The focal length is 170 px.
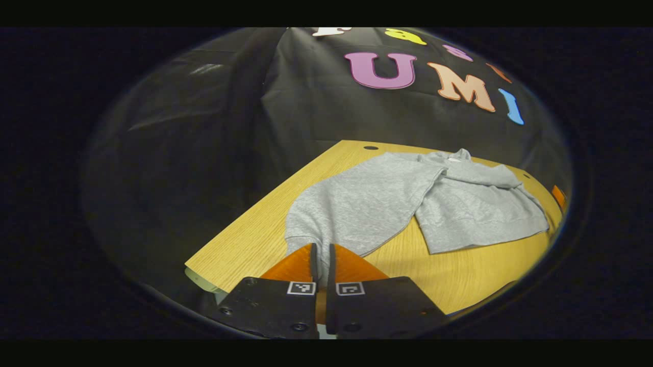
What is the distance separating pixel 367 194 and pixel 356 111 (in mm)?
539

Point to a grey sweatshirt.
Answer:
[474, 214]

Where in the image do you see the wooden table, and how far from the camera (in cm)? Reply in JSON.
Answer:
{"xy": [255, 239], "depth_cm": 16.6}

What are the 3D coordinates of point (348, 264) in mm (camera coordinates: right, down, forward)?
(15, 60, 99)

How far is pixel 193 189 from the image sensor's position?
37.1cm

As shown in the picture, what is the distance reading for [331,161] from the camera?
41.2 centimetres

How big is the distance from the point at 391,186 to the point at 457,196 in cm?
11.5

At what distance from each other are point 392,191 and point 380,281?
191 millimetres

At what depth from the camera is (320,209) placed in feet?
0.620

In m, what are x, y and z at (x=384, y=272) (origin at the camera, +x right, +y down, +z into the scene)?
(0.052, 0.086, 0.119)

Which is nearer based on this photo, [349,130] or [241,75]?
[241,75]

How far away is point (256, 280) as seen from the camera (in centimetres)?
6.8

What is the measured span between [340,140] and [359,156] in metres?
0.299

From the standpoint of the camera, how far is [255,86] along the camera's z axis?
1.553ft

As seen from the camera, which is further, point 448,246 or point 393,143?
point 393,143

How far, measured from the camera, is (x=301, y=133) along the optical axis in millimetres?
710

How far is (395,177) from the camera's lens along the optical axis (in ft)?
0.924

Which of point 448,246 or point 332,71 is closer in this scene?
point 448,246

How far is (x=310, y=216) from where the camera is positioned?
177 mm
